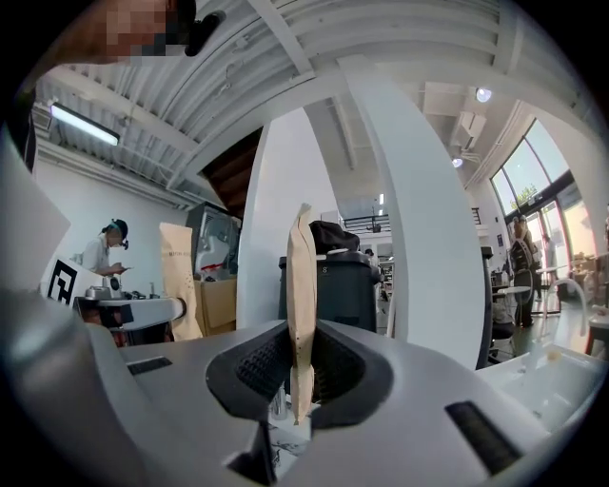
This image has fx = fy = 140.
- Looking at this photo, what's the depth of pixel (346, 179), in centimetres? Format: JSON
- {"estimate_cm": 592.4}
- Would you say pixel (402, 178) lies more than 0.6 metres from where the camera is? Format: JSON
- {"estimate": false}
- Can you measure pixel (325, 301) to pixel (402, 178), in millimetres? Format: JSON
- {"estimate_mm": 591}
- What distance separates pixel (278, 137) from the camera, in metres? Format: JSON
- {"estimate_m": 1.170}
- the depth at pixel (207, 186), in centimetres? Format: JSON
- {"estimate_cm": 198.1}
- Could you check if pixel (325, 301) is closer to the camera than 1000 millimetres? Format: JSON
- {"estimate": true}
